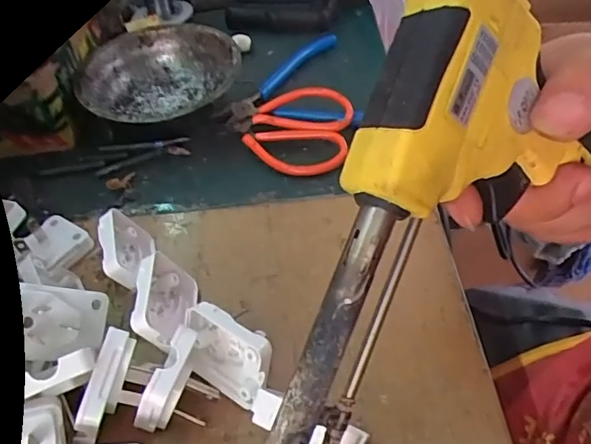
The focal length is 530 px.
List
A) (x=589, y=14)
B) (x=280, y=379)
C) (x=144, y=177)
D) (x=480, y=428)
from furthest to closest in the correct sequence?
(x=589, y=14)
(x=144, y=177)
(x=280, y=379)
(x=480, y=428)

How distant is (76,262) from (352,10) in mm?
350

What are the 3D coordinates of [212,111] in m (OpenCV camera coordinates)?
(-0.066, -0.087, 0.421)

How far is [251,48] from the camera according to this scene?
49.9 centimetres

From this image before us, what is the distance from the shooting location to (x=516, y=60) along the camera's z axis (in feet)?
0.623

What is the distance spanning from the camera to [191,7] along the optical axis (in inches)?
22.12

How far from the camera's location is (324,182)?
14.57 inches

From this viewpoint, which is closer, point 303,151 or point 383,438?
point 383,438

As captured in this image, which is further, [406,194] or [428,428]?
[428,428]

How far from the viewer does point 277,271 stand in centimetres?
31.9

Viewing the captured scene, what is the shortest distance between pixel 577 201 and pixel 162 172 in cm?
27.7

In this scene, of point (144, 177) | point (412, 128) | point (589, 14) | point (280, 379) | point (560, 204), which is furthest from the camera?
point (589, 14)

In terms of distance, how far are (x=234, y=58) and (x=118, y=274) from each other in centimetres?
21.3

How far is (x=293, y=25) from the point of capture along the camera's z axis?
51.7 centimetres

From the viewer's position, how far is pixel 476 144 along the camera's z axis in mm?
185

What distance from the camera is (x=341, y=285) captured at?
0.174 metres

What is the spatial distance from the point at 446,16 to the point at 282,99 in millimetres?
252

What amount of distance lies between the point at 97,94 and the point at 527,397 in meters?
0.395

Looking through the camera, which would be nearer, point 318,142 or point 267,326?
point 267,326

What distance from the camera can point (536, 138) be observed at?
201 mm

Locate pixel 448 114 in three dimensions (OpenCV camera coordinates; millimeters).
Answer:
(49, -35, 171)

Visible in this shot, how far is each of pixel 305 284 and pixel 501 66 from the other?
172mm

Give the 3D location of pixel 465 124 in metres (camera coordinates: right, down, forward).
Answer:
(0.057, -0.033, 0.178)
